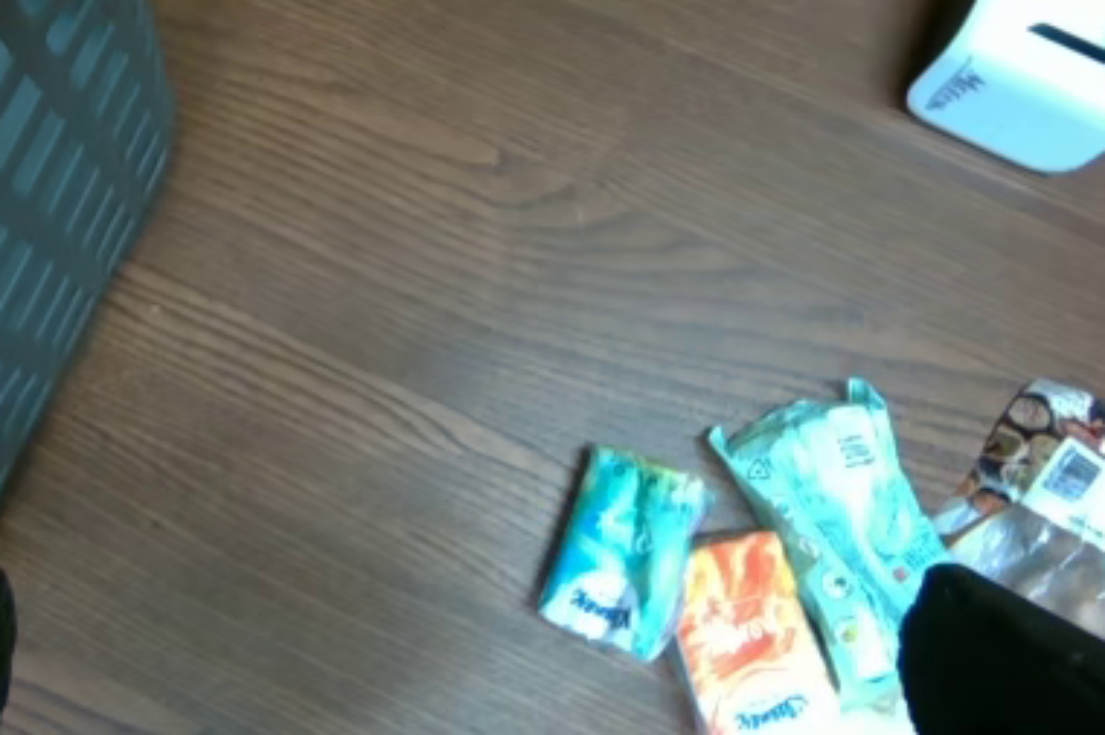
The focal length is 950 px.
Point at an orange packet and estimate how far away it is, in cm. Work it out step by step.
Location: (766, 692)
Edges: (683, 661), (804, 619)
Size in the image = √((804 − 683)² + (661 − 619)²) = 128 px
True size ≈ 5.2 cm
Distance from the camera = focal length × true size ÷ size in the image = 950 × 5.2 ÷ 128 = 38.6 cm
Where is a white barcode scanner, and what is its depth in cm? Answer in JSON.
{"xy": [1042, 82], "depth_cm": 41.1}
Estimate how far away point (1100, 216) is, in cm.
46.2
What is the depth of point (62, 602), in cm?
39.8
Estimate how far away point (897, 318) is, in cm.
44.4
